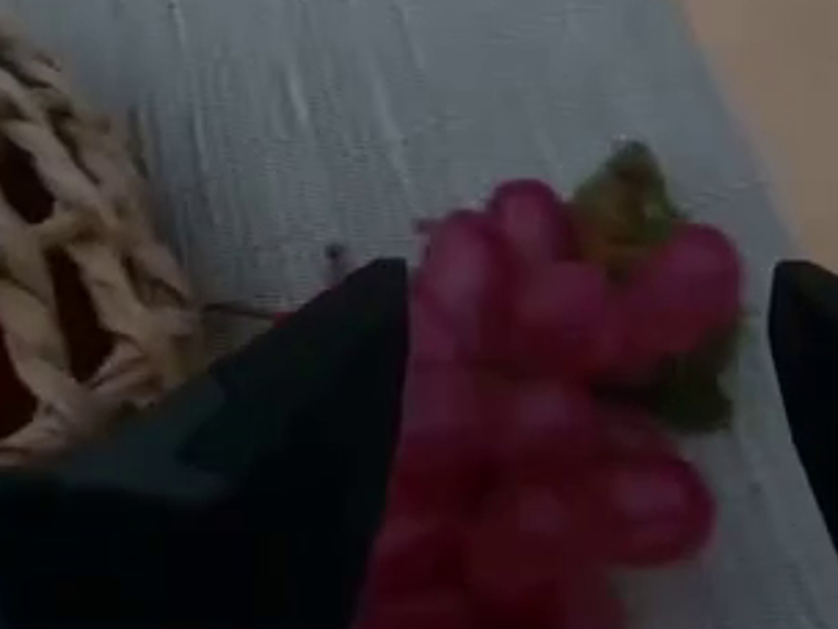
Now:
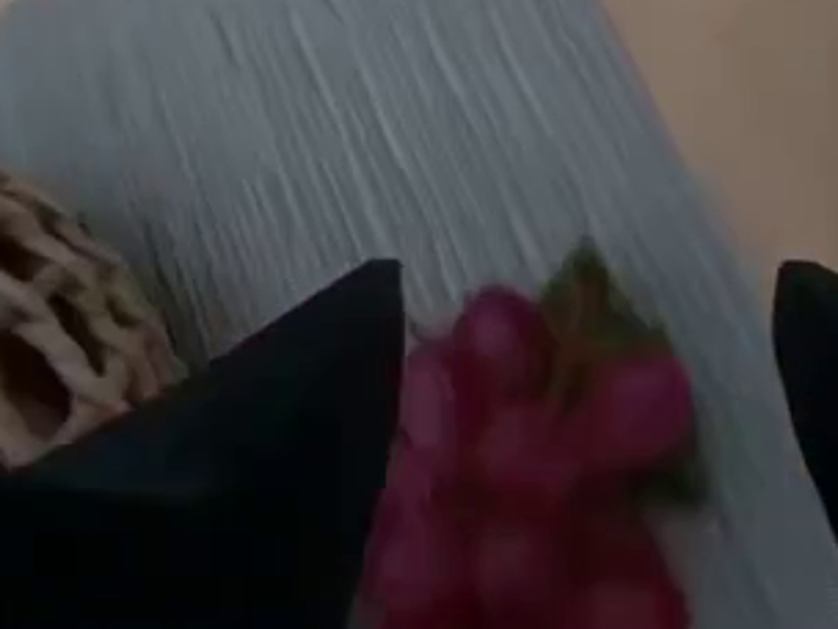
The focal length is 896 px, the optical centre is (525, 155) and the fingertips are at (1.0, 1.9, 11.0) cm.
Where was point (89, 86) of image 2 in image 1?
out of view
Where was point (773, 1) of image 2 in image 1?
out of view
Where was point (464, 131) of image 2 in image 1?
[496, 47]
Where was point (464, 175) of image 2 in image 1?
[489, 82]
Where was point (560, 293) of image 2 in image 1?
[593, 194]
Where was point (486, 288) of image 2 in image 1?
[519, 180]
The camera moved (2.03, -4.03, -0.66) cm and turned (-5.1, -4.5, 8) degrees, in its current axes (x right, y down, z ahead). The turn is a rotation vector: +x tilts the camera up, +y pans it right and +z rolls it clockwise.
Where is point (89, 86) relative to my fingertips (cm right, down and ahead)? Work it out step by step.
Match in image 1: out of view, so can't triangulate
Depth ≈ 28.2 cm
Right of the camera = (x - centre x) × depth / focal length = (89 - 525) × 28.2 / 896 = -13.7 cm
Down from the camera = (y - centre y) × depth / focal length = (86 - 155) × 28.2 / 896 = -2.2 cm
From the fingertips = (right, down, depth) - fingertips = (-13.7, -2.2, 28.2) - (1.0, 1.9, 11.0) = (-14.7, -4.1, 17.2) cm
Is that point where the fingertips would close? no
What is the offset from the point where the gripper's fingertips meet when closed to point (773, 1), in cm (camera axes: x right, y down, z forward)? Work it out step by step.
Match in image 1: out of view, so can't triangulate
Depth ≈ 20.5 cm
Right of the camera = (x - centre x) × depth / focal length = (773 - 525) × 20.5 / 896 = 5.7 cm
Down from the camera = (y - centre y) × depth / focal length = (1 - 155) × 20.5 / 896 = -3.5 cm
From the fingertips = (right, down, depth) - fingertips = (5.7, -3.5, 20.5) - (1.0, 1.9, 11.0) = (4.7, -5.4, 9.5) cm
Is that point where the fingertips would close? no
